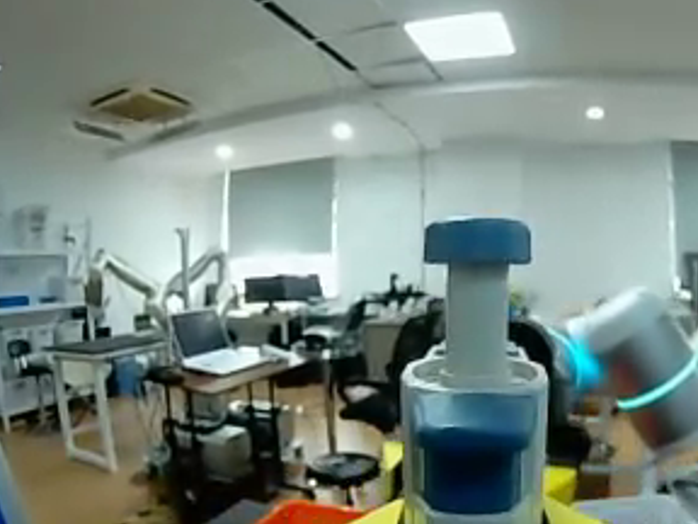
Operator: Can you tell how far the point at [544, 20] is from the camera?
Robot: 267 centimetres
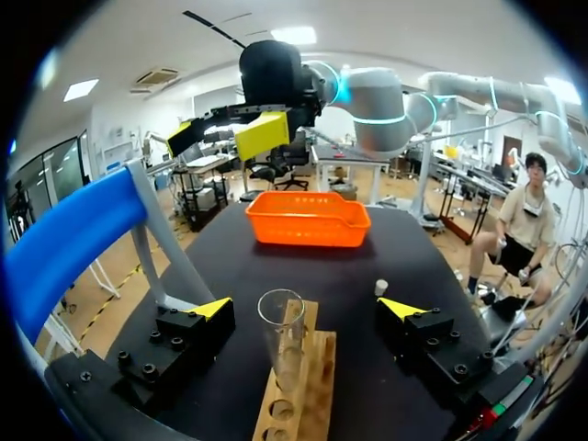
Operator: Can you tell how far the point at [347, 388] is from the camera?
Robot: 19 centimetres
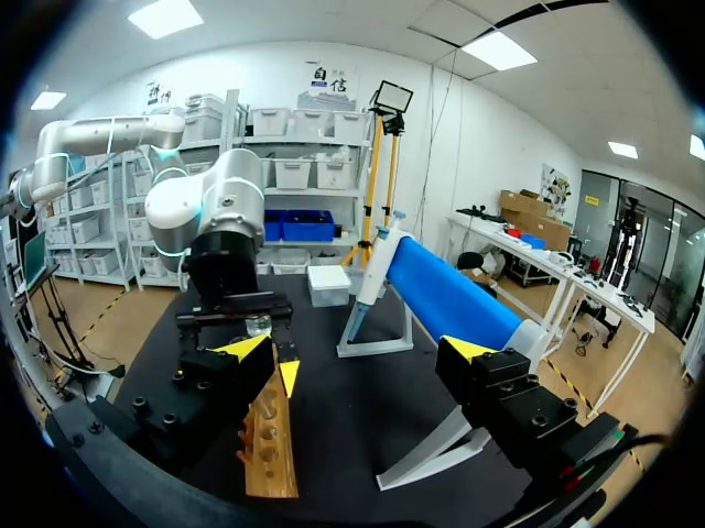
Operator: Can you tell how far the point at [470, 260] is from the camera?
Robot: 174 centimetres
